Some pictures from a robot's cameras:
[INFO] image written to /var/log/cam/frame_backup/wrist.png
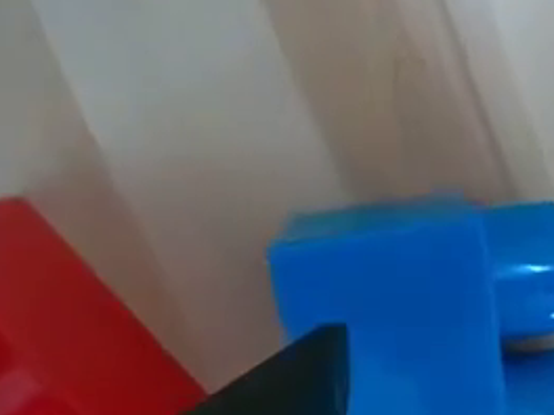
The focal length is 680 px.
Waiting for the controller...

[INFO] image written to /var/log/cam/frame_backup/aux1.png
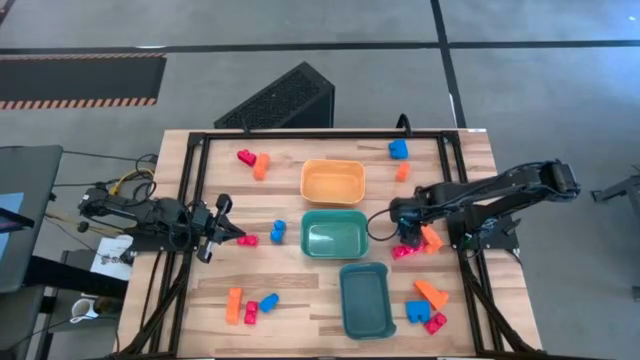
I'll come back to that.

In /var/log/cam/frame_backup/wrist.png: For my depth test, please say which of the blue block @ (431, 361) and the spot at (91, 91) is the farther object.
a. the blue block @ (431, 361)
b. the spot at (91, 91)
b. the spot at (91, 91)
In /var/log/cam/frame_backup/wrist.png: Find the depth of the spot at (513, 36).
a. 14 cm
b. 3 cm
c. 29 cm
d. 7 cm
a. 14 cm
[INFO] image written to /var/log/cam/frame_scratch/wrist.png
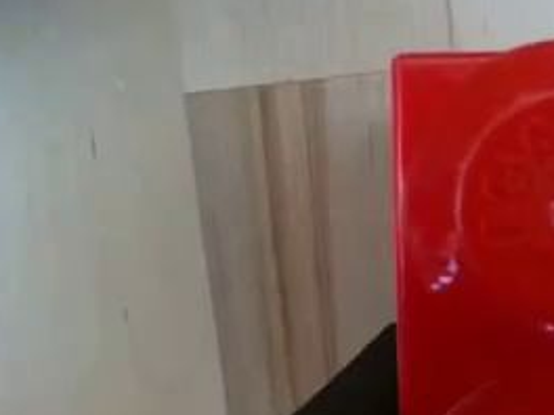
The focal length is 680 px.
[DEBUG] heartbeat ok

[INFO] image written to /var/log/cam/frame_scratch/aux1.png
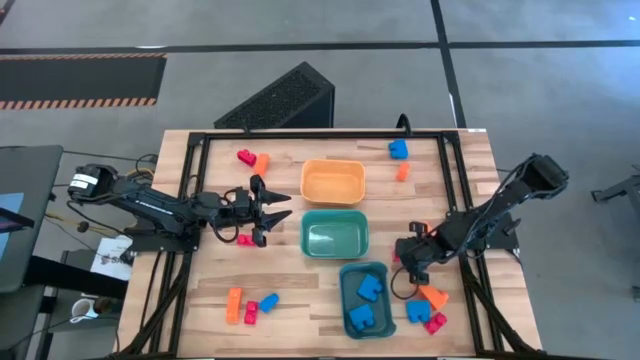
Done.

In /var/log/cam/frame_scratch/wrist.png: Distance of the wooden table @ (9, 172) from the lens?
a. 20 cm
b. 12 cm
b. 12 cm
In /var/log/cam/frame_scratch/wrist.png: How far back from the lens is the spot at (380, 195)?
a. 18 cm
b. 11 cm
b. 11 cm
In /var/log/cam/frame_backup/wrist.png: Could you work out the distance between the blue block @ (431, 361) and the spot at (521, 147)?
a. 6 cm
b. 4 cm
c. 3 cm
a. 6 cm
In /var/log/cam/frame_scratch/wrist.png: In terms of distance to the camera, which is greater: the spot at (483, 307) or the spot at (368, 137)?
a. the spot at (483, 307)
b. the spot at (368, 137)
b. the spot at (368, 137)
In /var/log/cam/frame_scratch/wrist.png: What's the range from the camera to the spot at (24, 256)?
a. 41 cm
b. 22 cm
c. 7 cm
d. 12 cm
d. 12 cm
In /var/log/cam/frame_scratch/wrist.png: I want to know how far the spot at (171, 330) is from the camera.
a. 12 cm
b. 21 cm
a. 12 cm
